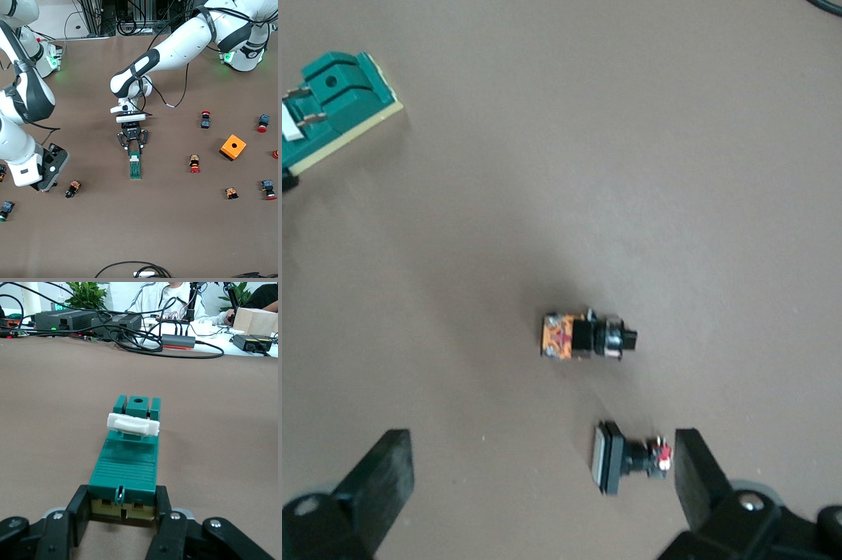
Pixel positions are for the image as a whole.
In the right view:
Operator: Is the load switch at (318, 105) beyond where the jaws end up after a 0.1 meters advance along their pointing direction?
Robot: yes
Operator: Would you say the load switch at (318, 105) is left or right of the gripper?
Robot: left
